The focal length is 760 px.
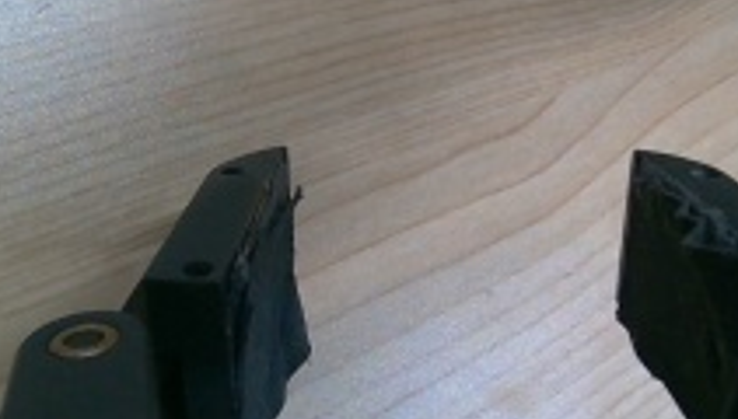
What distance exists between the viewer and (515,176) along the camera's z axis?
150mm

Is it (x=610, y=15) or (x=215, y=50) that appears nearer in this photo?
(x=215, y=50)

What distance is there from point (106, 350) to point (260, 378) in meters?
0.020

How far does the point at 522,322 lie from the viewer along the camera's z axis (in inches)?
5.95

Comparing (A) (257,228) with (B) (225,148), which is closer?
(A) (257,228)

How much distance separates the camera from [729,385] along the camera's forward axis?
7.8cm

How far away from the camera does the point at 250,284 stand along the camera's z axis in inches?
3.15

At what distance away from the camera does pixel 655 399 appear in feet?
0.552

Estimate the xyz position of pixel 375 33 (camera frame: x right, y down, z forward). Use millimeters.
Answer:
(1, -32, 135)

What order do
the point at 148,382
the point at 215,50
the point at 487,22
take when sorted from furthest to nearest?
the point at 487,22 → the point at 215,50 → the point at 148,382

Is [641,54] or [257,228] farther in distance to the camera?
[641,54]

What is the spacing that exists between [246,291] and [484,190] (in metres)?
0.077

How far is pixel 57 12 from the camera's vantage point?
0.112 meters

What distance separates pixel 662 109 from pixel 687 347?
0.304ft

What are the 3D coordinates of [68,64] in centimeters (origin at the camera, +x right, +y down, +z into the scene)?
(-4.4, -2.2, 11.3)

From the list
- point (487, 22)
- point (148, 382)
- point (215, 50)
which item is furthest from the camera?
point (487, 22)

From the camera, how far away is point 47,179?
0.367 ft

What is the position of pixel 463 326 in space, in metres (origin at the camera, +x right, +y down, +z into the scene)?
(0.018, 0.022, 0.145)

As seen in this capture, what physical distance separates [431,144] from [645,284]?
53 millimetres

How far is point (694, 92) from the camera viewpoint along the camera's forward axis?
0.563 ft

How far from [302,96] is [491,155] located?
0.040m

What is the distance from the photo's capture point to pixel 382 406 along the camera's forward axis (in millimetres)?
138
